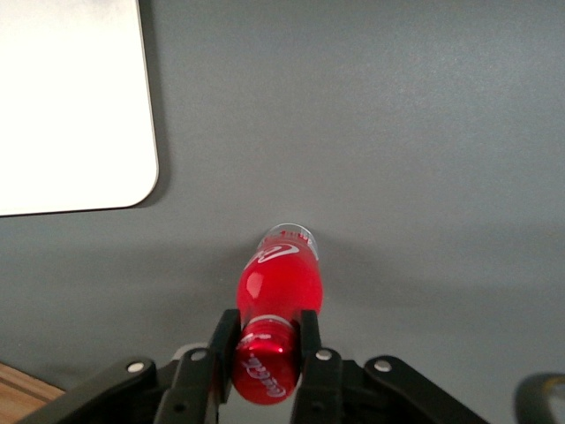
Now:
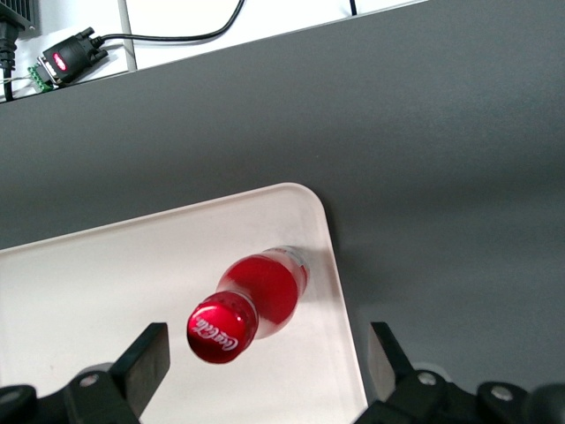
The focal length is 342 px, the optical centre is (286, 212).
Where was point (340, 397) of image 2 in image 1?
[131, 128]
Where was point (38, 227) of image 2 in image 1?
out of view
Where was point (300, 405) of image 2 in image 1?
[91, 134]
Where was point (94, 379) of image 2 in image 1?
on the gripper
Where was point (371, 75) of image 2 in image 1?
out of view
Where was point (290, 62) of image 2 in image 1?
out of view
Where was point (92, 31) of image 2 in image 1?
out of view
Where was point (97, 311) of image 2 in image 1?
out of view
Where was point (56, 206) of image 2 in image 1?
out of view
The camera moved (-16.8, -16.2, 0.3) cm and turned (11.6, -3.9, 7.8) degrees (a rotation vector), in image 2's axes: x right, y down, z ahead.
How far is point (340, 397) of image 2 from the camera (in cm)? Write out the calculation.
Same point in image 1: (131, 128)
Lens distortion: small
Without the rotation = (131, 128) rotated by (-11.6, 3.9, -7.8) degrees = (156, 219)
Parallax in x = 156 - 340 = -184 px
Pixels from centre = 156 - 286 = -130 px
Depth = (focal length * move right - pixels from centre * move ahead) / parallax = (342 * (-16.8) - (-130) * 0.3) / (-184) = (-5745.6 - (-39)) / (-184) = -5706.6 / (-184) = 31.0 cm
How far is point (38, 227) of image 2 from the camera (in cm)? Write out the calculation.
Same point in image 1: out of view, so can't triangulate
Depth by eye ~ 35.0 cm
